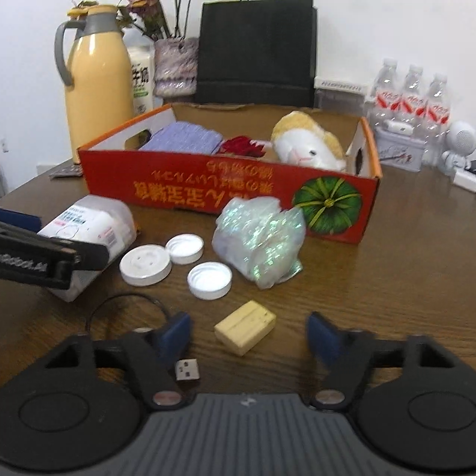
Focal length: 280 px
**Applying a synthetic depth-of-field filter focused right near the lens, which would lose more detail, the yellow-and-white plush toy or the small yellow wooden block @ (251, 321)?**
The yellow-and-white plush toy

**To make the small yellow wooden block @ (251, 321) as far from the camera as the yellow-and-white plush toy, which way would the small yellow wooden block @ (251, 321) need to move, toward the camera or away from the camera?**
Away from the camera

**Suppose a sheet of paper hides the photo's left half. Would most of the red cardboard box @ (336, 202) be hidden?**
No

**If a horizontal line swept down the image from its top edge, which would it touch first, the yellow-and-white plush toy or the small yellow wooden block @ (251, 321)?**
The yellow-and-white plush toy

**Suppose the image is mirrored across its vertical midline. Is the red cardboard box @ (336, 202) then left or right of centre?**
Left

